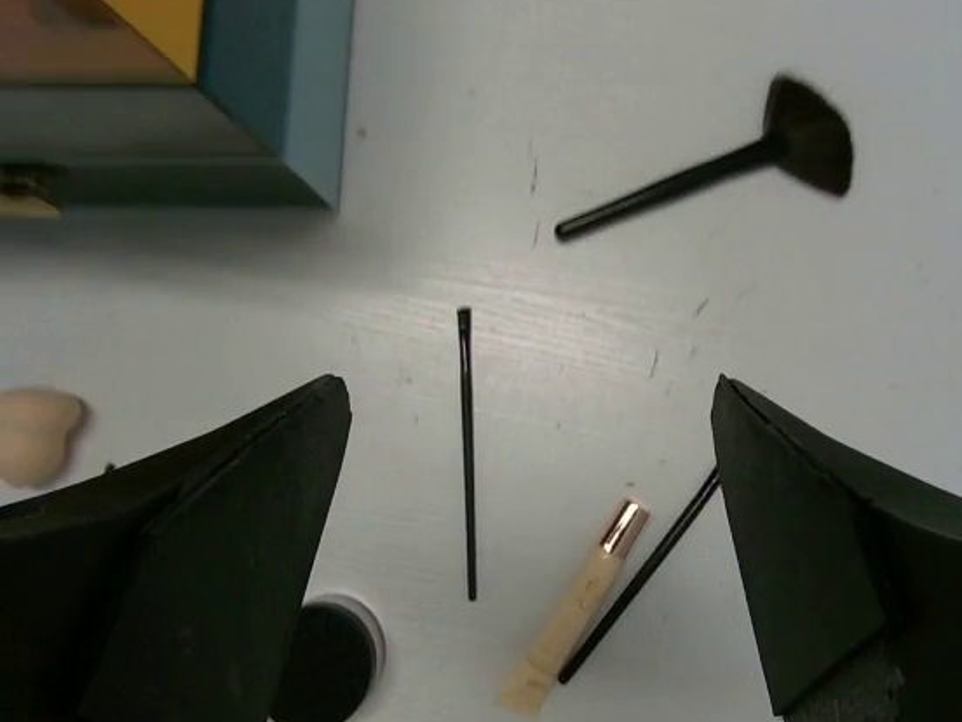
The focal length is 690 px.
Operator: If a pointer landed on the thin black stick @ (633,586) when it was meant for the peach egg-shaped sponge @ (40,421), which direction would correct it, left or right? Return JSON.
Robot: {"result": "left"}
Operator: Hauling the thin black stick @ (633,586) over to the peach egg-shaped sponge @ (40,421), which side of the thin black stick @ (633,586) is the leading side, right or left? Return JSON.
Robot: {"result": "left"}
Operator: With pixel rows counted downward from the top edge, which has the larger row number, the thin black stick @ (633,586) or the peach egg-shaped sponge @ (40,421)? Return JSON.
Robot: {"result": "the thin black stick"}
